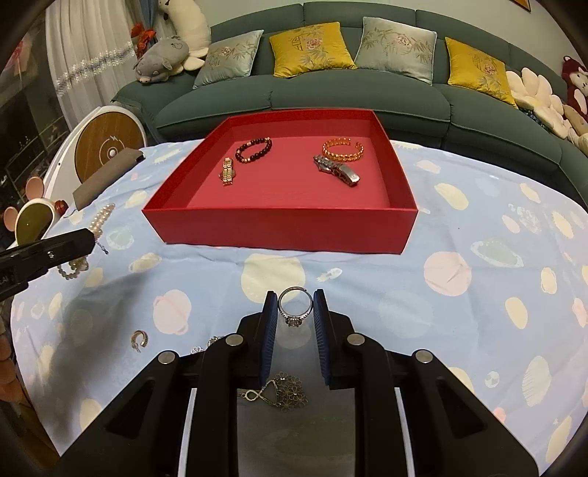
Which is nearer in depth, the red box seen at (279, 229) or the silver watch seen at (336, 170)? the red box
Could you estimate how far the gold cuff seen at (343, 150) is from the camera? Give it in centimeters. 29.8 cm
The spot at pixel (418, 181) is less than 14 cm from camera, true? no
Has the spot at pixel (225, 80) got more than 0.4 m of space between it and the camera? yes
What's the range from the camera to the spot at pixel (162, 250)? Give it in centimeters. 21.3 cm
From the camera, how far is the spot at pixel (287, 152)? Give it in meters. 0.310 m
